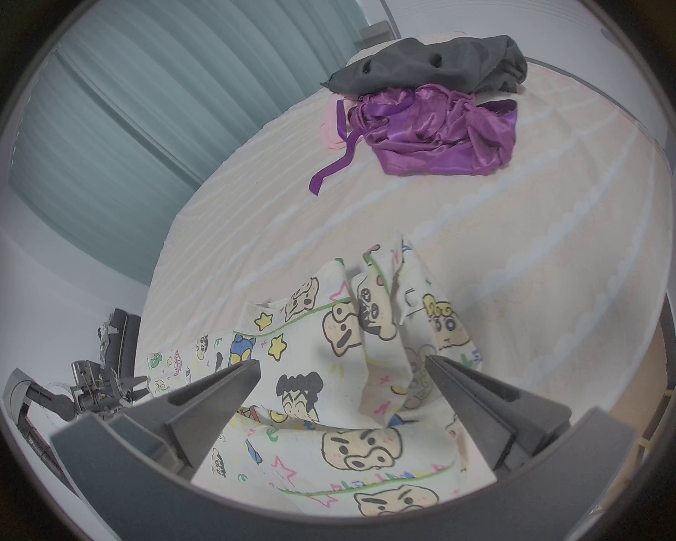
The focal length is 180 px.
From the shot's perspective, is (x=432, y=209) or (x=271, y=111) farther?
(x=271, y=111)

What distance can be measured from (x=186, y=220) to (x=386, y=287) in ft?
3.421

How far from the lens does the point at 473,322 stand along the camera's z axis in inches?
4.54

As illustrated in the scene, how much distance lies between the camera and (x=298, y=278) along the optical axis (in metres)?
0.211

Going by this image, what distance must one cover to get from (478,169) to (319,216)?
0.202m

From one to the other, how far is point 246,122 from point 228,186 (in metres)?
0.871

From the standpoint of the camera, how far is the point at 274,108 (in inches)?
37.78

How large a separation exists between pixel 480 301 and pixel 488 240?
0.057 meters

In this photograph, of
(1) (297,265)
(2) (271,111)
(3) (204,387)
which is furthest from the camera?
(2) (271,111)

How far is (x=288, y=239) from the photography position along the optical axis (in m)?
0.248

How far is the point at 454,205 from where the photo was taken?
0.523 feet

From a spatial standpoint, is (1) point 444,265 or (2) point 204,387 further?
(1) point 444,265

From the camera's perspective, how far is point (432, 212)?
168mm

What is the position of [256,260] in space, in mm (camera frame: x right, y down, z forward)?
(-123, -16, 264)

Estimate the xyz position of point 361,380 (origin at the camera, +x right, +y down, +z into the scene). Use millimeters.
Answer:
(14, 66, 100)

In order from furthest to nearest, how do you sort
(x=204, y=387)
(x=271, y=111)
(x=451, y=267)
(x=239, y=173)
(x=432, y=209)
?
(x=271, y=111), (x=239, y=173), (x=432, y=209), (x=451, y=267), (x=204, y=387)

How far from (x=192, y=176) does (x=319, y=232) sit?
156.6cm

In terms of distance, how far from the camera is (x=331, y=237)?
0.700 ft

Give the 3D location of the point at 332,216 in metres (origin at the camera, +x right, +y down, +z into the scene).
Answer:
(-0.006, -0.069, 0.227)

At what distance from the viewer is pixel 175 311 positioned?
1.197 feet

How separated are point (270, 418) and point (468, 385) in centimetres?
16.8

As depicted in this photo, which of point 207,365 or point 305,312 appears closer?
point 305,312

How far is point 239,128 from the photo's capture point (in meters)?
0.980
